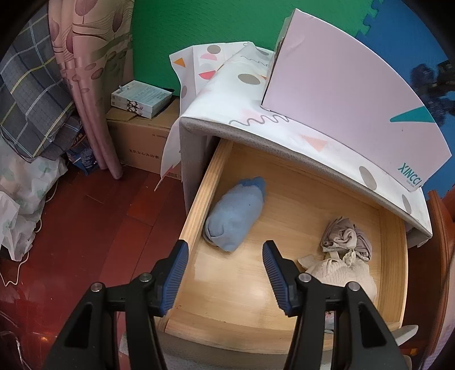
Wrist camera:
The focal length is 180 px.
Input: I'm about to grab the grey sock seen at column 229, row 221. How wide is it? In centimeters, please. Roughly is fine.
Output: 5 cm
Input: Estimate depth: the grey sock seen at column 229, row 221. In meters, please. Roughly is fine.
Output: 0.20 m
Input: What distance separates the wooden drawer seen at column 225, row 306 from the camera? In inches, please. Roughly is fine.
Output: 8 in
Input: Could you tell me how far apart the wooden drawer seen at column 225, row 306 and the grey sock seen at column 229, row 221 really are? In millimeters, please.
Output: 112 mm
